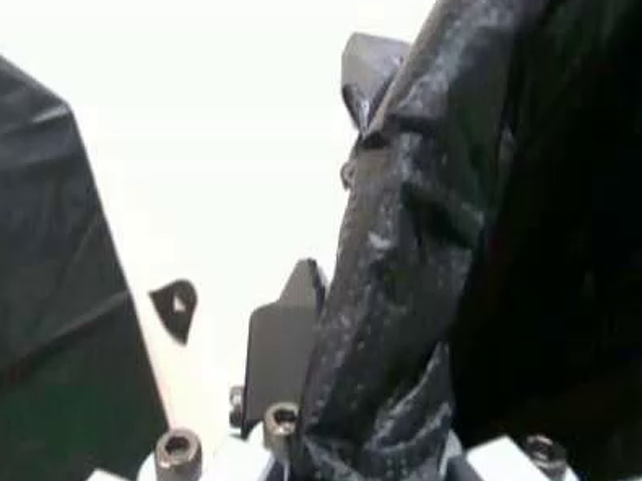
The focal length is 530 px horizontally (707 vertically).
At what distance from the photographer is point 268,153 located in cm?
60.7

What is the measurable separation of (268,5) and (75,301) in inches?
14.01

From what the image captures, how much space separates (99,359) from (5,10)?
0.226 meters

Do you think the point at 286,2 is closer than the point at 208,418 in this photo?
No

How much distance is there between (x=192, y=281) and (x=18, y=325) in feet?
0.581

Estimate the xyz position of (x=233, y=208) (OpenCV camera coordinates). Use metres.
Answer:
(-0.094, -0.025, 0.563)

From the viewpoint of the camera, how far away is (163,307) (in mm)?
490

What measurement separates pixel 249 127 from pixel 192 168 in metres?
0.086

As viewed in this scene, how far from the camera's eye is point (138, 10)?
503 millimetres

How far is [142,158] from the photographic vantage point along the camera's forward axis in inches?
19.32

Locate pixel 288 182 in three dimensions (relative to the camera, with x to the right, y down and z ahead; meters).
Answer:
(-0.038, -0.050, 0.624)

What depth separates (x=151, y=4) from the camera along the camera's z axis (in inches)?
20.23

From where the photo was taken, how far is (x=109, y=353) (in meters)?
0.417

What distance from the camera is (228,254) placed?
55.2cm

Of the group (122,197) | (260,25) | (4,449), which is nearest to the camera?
(4,449)

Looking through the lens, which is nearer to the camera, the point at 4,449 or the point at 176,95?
the point at 4,449

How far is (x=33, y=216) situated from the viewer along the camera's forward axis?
0.386 meters

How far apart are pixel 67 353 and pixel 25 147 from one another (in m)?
0.124

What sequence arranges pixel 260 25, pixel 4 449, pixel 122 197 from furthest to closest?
pixel 260 25 → pixel 122 197 → pixel 4 449

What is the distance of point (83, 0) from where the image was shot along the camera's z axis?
0.463 m

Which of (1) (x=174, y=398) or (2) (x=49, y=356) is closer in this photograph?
(2) (x=49, y=356)

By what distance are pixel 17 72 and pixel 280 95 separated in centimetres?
29.8

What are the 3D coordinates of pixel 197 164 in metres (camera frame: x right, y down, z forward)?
(-0.126, -0.057, 0.535)
